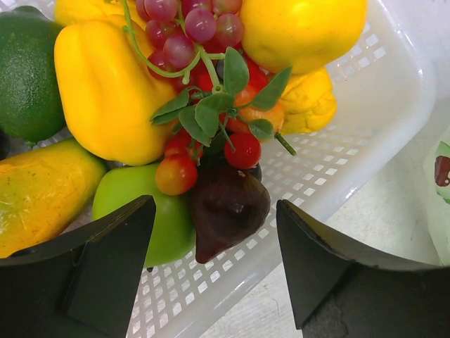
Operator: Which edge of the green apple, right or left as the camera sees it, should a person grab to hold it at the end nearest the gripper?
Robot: right
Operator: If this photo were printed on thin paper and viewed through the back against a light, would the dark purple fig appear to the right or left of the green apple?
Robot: left
